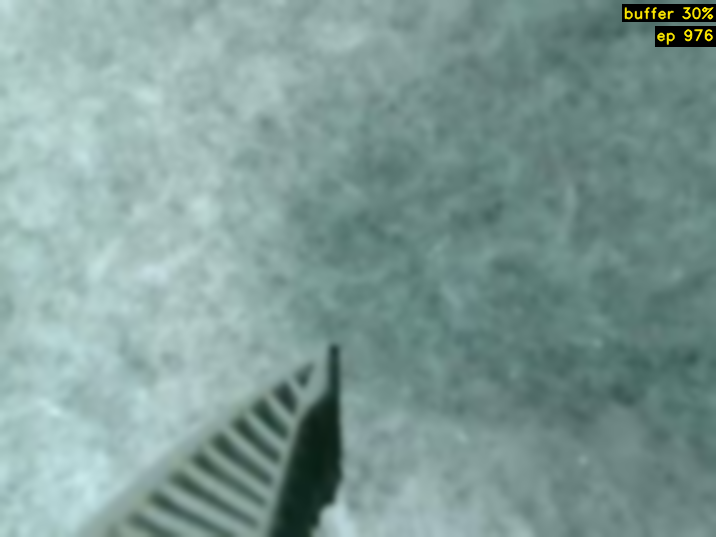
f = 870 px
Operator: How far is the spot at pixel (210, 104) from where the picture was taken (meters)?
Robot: 0.113
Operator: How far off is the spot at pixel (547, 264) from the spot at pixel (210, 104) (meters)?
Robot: 0.048
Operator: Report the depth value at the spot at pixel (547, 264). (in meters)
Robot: 0.111
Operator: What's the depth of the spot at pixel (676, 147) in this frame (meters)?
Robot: 0.105
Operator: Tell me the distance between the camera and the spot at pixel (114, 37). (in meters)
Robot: 0.113
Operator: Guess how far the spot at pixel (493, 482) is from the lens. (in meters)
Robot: 0.117
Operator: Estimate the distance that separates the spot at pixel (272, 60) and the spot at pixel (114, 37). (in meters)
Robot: 0.020
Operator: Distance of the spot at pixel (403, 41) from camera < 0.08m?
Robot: No.
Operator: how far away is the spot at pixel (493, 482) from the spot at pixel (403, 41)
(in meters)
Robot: 0.059
